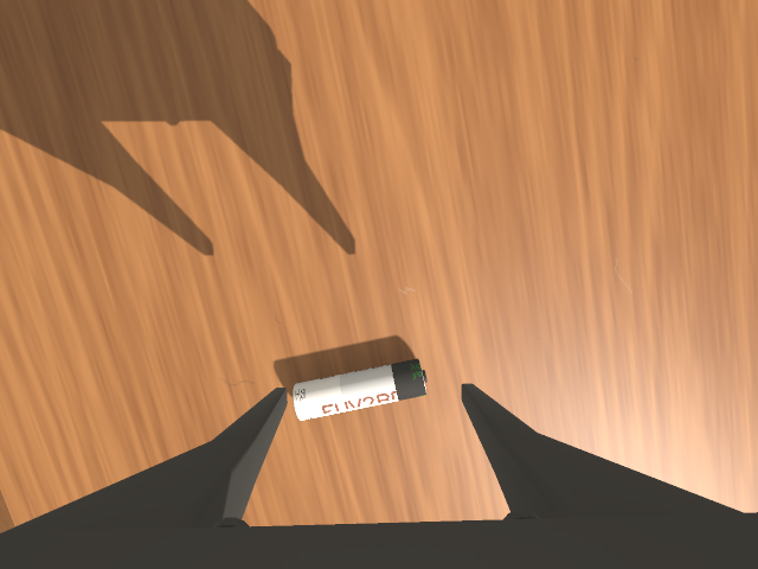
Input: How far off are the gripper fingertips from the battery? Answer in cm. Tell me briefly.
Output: 3.6 cm in a straight line.
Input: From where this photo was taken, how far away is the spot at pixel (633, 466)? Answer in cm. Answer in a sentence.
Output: I'd estimate 17.6 cm.
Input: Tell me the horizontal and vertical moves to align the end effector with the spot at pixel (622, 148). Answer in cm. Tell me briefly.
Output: About 9.3 cm to the right and 7.6 cm up.
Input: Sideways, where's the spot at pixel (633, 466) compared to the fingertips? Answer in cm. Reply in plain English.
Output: Roughly 11.0 cm to the right for the spot at pixel (633, 466).
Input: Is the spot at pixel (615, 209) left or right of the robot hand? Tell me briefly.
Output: Easy: right.
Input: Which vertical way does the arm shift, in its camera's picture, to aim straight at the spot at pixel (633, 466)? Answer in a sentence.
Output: Go down.
